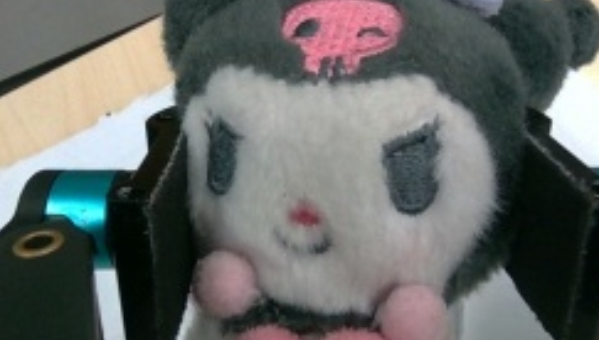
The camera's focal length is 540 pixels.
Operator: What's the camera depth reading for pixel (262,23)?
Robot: Approx. 2.7 inches
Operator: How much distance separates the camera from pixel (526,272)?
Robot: Approx. 3.3 inches
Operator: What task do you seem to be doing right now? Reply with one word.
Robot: Grasping
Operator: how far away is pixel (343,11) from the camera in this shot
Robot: Approx. 2.7 inches
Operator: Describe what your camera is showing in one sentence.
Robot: A dark grey and white plush character with a pink skull on its forehead sits between two black gripper jaws, over a white and light wood-coloured surface.
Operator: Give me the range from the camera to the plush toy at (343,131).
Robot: Approx. 2.4 inches
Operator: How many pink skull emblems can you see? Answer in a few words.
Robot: Just one skull
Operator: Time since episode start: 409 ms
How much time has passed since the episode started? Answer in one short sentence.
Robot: 409 ms have passed since the episode started.
